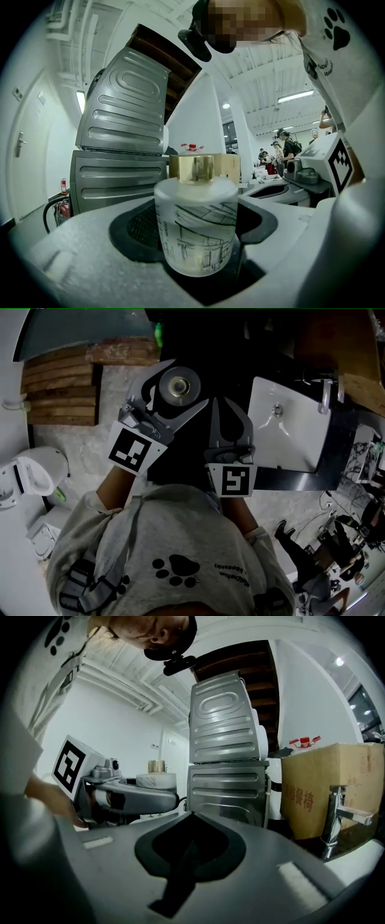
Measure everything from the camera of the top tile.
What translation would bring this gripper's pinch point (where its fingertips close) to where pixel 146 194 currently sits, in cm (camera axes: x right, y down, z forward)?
(-26.8, 17.4, 31.3)

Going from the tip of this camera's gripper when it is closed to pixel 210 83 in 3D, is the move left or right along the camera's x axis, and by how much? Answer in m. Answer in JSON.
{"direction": "right", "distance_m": 0.265}

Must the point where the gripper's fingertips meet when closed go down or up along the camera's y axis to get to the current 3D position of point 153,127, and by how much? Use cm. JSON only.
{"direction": "up", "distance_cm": 20.5}

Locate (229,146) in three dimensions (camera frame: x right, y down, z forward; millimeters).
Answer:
(2730, -445, 6852)

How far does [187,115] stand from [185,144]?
92.9cm

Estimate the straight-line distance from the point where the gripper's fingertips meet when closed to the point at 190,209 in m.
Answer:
0.047

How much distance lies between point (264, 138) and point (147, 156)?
7.082 m

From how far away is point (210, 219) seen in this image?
0.065 m

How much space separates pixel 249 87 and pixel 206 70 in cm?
135.8

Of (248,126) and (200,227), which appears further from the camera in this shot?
(248,126)

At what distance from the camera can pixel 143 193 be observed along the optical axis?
0.417 meters

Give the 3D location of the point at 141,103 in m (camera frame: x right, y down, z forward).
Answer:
(-0.321, -0.290, 0.458)

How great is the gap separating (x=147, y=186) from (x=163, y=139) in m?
0.316

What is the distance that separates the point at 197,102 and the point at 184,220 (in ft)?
5.524

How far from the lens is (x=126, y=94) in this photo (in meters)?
0.386

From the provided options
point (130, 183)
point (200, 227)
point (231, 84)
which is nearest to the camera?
point (200, 227)

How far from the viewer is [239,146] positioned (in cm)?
175.3

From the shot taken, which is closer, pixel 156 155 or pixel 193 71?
pixel 156 155

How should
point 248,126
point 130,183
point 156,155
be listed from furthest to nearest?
point 248,126 → point 156,155 → point 130,183

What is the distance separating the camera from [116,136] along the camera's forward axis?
1.148 ft

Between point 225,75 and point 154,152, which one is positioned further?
point 225,75

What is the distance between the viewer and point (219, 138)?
115.8cm

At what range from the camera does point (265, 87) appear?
1699mm

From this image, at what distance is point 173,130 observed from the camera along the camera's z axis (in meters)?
1.836

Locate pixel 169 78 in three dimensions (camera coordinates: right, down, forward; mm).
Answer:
(-423, -1237, 1229)

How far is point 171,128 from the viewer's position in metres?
1.888

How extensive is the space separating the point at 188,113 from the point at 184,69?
2.576 feet
